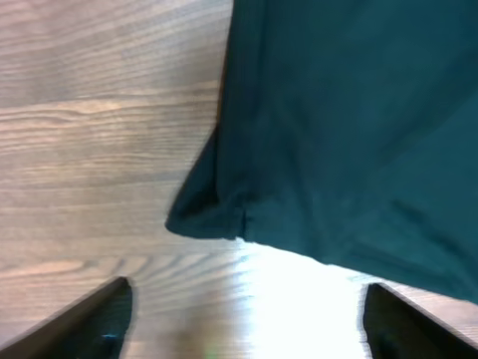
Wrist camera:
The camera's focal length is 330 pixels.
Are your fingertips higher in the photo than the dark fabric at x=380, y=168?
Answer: no
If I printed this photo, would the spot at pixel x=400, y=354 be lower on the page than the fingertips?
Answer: yes
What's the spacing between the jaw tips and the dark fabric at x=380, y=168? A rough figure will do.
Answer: 9in
